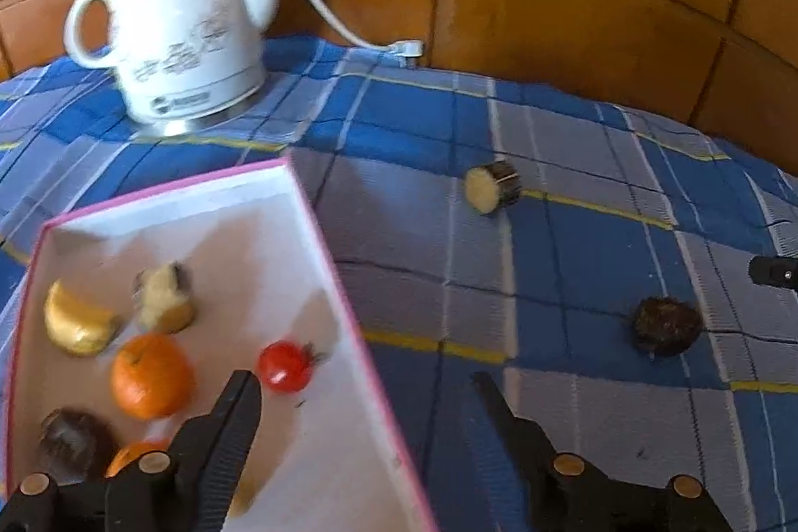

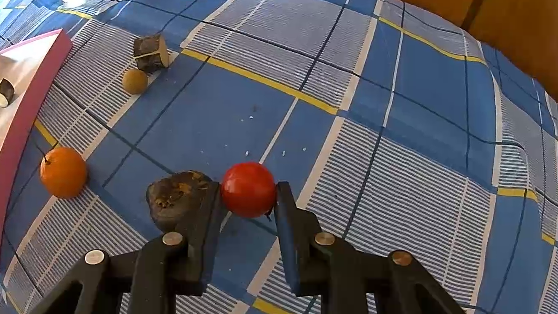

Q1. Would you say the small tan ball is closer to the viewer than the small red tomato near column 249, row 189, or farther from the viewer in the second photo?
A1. Farther

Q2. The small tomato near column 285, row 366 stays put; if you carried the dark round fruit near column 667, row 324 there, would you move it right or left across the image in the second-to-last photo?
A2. Left

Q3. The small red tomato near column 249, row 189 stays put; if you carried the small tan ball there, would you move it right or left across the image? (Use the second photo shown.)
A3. Right

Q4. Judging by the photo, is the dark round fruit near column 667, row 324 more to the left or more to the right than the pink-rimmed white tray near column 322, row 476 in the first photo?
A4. Right

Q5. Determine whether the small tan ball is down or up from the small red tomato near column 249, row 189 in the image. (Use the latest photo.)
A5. Up

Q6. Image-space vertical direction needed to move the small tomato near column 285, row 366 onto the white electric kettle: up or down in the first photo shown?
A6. Up

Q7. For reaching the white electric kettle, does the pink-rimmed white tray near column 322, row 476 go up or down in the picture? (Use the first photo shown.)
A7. Up

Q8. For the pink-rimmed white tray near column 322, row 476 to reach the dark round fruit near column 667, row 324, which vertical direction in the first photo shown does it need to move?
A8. Up

